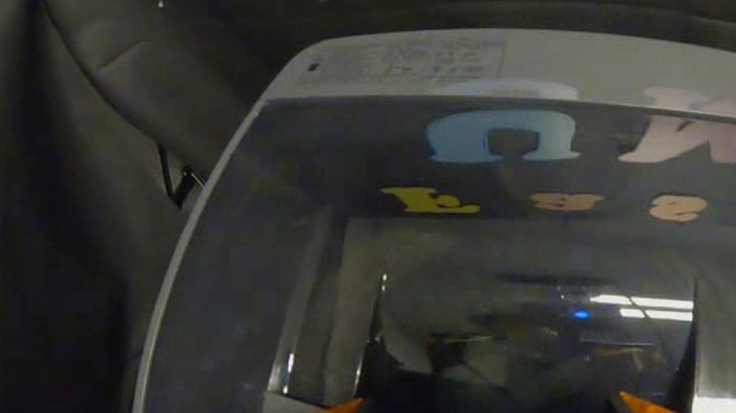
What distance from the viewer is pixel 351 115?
0.819 feet

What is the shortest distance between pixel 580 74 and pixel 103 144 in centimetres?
74.4

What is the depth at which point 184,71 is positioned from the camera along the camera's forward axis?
26.53 inches

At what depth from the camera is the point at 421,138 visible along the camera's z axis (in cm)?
24.8

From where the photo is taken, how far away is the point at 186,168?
831mm

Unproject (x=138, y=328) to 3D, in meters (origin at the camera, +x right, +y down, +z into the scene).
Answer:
(-0.515, 0.282, 0.893)

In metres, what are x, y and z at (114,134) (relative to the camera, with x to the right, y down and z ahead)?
(-0.442, -0.142, 0.703)

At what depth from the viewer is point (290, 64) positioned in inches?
10.94

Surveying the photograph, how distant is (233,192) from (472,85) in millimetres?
148

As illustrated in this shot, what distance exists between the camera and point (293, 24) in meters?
0.572

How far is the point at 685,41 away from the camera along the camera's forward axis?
43.4cm

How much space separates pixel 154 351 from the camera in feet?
0.678

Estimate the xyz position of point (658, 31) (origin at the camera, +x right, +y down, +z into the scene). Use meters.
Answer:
(0.328, -0.250, 0.440)

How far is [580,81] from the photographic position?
202 mm

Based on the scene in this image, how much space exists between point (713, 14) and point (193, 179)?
2.949 feet
